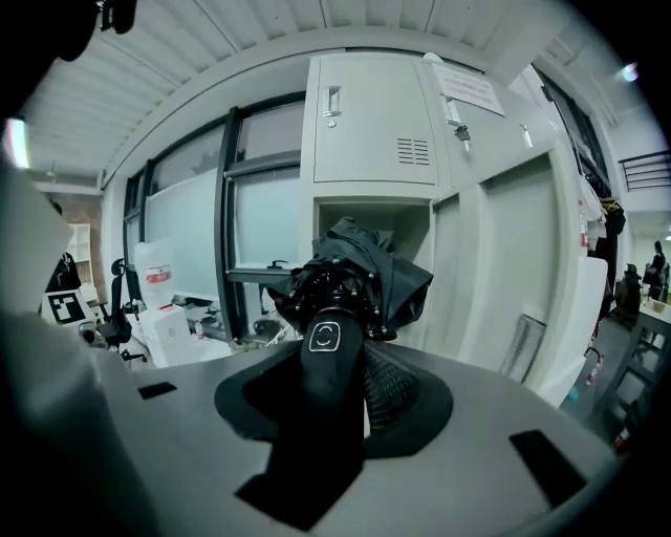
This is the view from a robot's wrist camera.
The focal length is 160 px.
Relative to the camera, pixel [229, 261] sits at a depth of 114.7 cm.
Of pixel [436, 152] and pixel [206, 151], the camera is closer to pixel [436, 152].
Of pixel [284, 258] and pixel [272, 331], the camera is farther from pixel [272, 331].
In this photo, of pixel [239, 189] and pixel [237, 362], the more distant one is pixel [239, 189].
